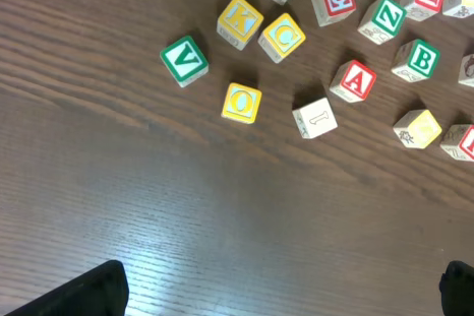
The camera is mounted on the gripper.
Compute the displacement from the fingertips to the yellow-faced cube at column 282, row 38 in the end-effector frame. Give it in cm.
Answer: Travel 0.1 cm right, 4.3 cm up and 24.5 cm forward.
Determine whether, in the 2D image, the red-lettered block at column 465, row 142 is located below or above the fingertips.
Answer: The red-lettered block at column 465, row 142 appears above the fingertips in the 2D image.
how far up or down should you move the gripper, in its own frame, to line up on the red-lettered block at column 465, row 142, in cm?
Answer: In the gripper's frame, the vertical correction needed to align with the red-lettered block at column 465, row 142 is 6.1 cm down.
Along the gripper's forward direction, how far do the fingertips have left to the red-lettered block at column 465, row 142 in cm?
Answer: About 25.4 cm along the axis.
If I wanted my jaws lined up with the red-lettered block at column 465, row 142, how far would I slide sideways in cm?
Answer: I'd say 19.6 cm right.
